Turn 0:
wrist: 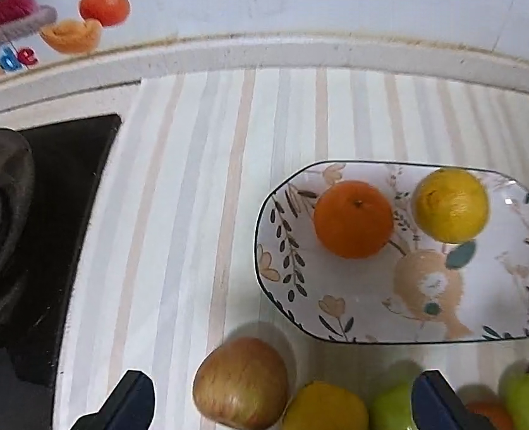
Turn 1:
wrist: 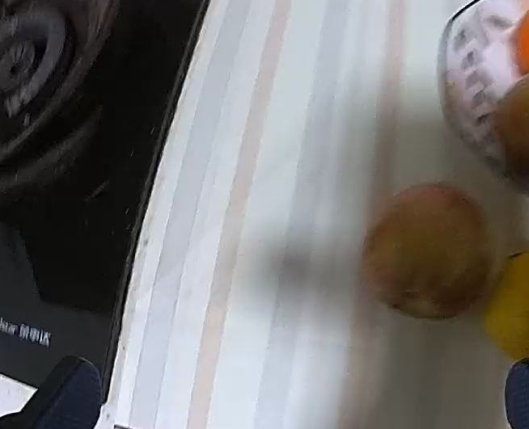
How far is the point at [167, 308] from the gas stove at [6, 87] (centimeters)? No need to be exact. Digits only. 24
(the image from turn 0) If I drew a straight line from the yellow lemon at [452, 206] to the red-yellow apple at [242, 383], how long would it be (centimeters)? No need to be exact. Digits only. 19
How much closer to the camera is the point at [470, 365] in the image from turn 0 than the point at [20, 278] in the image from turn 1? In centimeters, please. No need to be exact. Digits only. 6
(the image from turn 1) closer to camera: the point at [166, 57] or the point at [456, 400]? point at [456, 400]
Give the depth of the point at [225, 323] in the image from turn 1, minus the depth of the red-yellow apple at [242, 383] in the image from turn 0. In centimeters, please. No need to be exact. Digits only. 6
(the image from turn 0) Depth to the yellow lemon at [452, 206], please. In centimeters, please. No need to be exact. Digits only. 26
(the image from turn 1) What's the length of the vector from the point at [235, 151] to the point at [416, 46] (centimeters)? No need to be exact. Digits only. 14
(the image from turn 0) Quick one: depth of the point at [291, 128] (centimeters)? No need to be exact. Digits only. 39
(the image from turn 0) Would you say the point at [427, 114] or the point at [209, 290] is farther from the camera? point at [427, 114]
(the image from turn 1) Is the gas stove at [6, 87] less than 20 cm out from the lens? Nope
